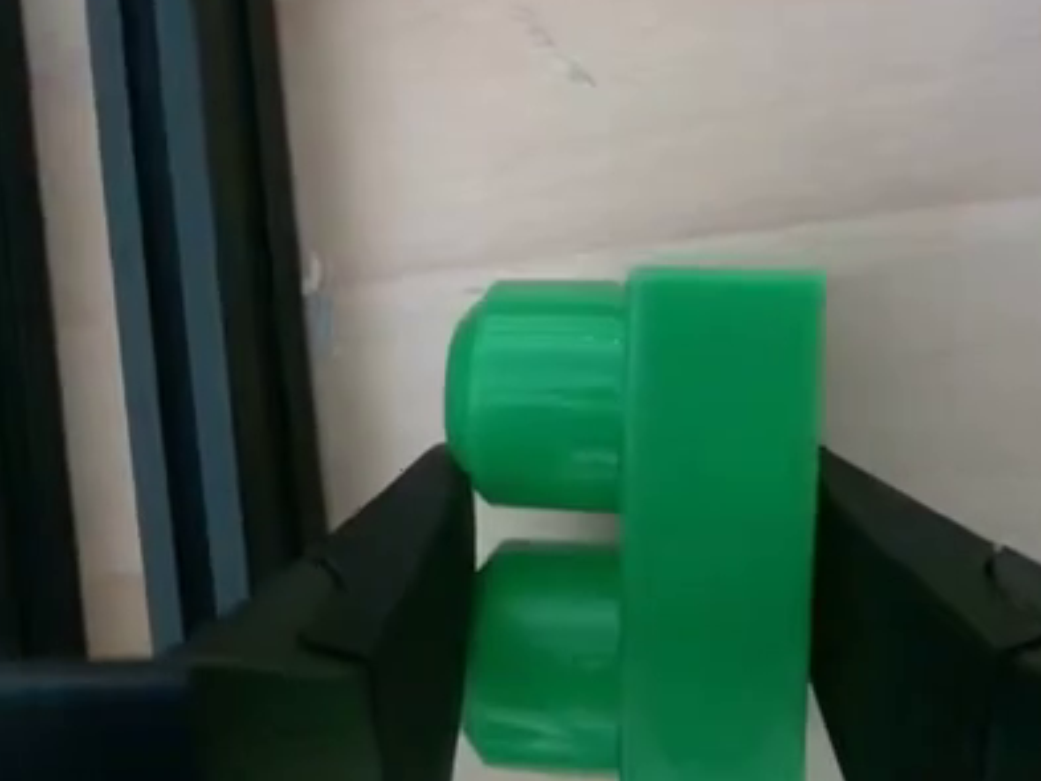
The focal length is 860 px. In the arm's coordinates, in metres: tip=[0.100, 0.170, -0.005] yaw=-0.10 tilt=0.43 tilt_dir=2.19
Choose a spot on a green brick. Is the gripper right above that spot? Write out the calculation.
Green brick: pixel (668, 501)
Where the gripper would land: (616, 472)
Gap right in the image ≈ 0.011 m
Gap up in the image ≈ 0.002 m
Image right, in the arm's axes = (cos(yaw), sin(yaw)) = (cos(-0.10), sin(-0.10)) = (0.995, -0.100)
Image up, in the arm's axes = (-sin(yaw), cos(yaw)) = (0.100, 0.995)
Move = gap right × image right + gap up × image up = 0.011 × (0.995, -0.100) + 0.002 × (0.100, 0.995) = (0.011, 0.001) m
New position = tip + move = (0.100, 0.170) + (0.011, 0.001) = (0.111, 0.171) m
Distance to move = √(0.011² + 0.001²) = 0.011 m
Lined up (within 0.02 m)? 0.011 < 0.02, so yes
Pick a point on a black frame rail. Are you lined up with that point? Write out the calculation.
Black frame rail: pixel (189, 234)
Where the gripper would land: (616, 472)
Gap right in the image ≈ -0.058 m
Gap up in the image ≈ 0.031 m
Image right, in the arm's axes = (cos(yaw), sin(yaw)) = (cos(-0.10), sin(-0.10)) = (0.995, -0.100)
Image up, in the arm's axes = (-sin(yaw), cos(yaw)) = (0.100, 0.995)
Move = gap right × image right + gap up × image up = -0.058 × (0.995, -0.100) + 0.031 × (0.100, 0.995) = (-0.055, 0.037) m
New position = tip + move = (0.100, 0.170) + (-0.055, 0.037) = (0.045, 0.207) m
Distance to move = √((-0.055)² + 0.037²) = 0.066 m
Lined up (within 0.02 m)? 0.066 ≥ 0.02, so no
